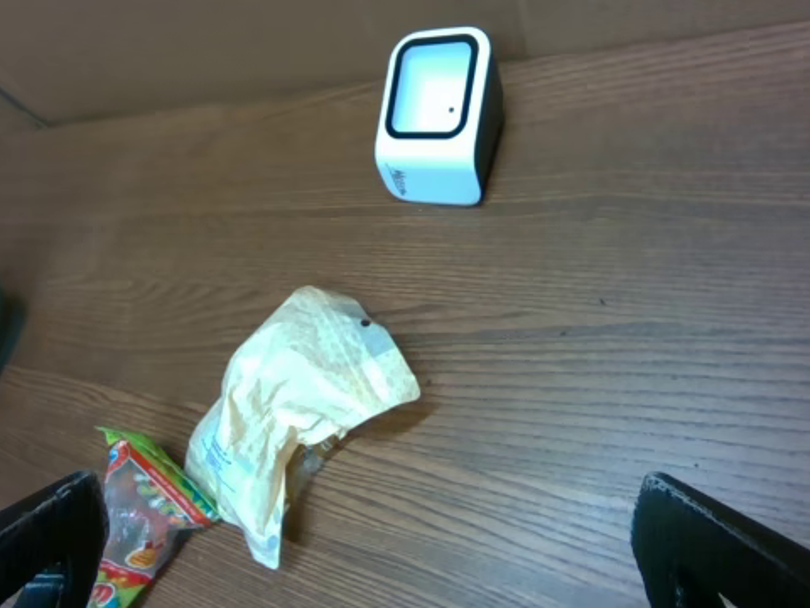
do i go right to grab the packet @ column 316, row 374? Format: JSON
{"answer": false}
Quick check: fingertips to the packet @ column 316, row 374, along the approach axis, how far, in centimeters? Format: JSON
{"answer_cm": 26.7}
